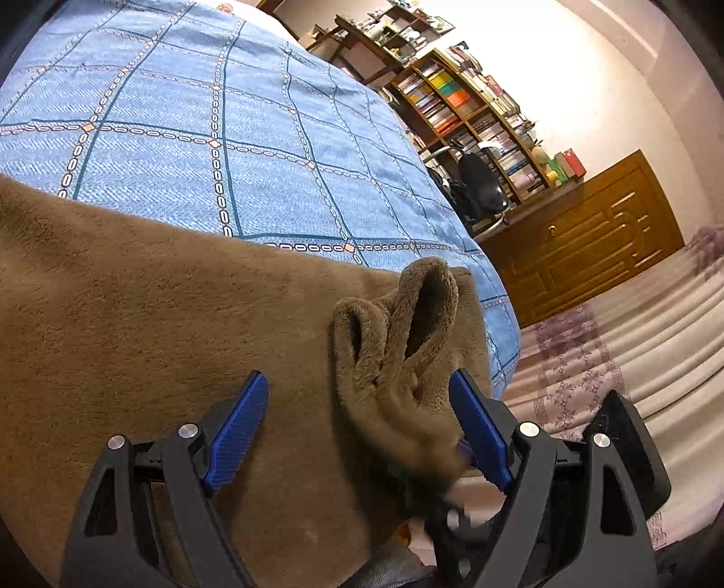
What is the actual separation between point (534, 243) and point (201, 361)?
244.2 centimetres

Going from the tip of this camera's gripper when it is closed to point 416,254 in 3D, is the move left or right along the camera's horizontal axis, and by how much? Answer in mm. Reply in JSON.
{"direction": "right", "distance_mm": 85}

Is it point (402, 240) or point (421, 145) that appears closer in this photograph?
point (402, 240)

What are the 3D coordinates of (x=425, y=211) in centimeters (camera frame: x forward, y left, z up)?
(53.4, -13.5, 18.1)

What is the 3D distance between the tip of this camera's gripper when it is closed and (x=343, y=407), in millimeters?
31

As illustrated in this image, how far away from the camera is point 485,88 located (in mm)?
1658

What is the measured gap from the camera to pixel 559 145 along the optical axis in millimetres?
1508

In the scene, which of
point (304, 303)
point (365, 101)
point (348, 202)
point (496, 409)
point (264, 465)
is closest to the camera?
point (496, 409)

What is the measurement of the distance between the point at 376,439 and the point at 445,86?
9.277ft

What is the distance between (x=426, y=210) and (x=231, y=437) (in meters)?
0.550

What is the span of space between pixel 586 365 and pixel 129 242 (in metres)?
1.702

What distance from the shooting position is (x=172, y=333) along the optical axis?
100 mm

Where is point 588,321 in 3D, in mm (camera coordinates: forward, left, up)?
(1399, -1546, -146)

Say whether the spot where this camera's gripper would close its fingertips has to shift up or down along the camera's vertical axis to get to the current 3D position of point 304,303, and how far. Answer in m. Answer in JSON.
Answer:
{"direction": "up", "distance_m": 0.033}

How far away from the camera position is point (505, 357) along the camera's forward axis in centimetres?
49.4

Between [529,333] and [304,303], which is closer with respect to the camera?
[304,303]

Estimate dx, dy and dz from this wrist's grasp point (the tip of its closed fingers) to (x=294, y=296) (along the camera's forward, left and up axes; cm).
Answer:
(2.5, 3.6, 3.7)

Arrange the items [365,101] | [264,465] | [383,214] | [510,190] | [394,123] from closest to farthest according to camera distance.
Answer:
[264,465] < [383,214] < [365,101] < [394,123] < [510,190]

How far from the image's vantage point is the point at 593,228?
157.1 cm

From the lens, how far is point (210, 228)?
0.180 metres

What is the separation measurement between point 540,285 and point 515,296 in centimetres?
25.7

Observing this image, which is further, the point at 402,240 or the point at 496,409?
the point at 402,240

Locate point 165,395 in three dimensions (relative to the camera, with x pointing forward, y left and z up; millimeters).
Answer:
(88, 78, -39)

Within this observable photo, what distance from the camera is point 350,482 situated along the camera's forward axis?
132mm

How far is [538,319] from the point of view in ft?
6.743

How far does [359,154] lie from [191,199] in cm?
34.8

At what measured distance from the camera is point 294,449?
0.120 m
